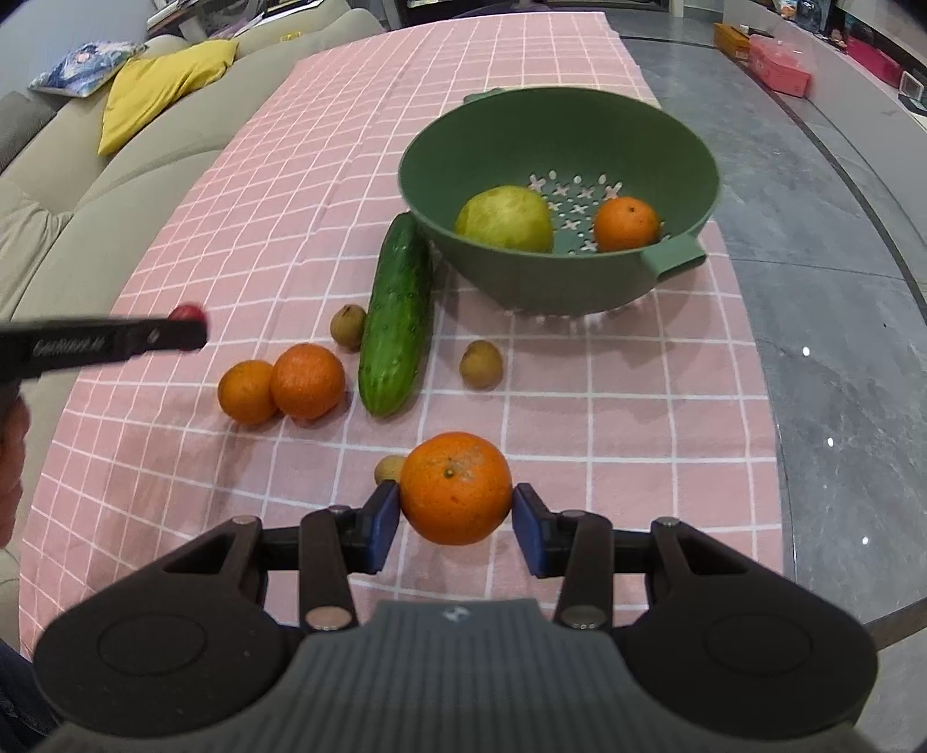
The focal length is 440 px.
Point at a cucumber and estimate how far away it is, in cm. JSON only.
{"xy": [399, 315], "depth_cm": 25.0}
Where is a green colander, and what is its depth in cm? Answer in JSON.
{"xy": [684, 145], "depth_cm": 22.9}
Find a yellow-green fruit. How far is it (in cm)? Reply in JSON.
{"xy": [504, 220], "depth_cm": 23.5}
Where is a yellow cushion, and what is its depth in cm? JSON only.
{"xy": [156, 87], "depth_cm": 78.0}
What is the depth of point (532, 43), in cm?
52.5
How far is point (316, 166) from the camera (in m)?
0.422
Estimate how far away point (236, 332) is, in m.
0.320
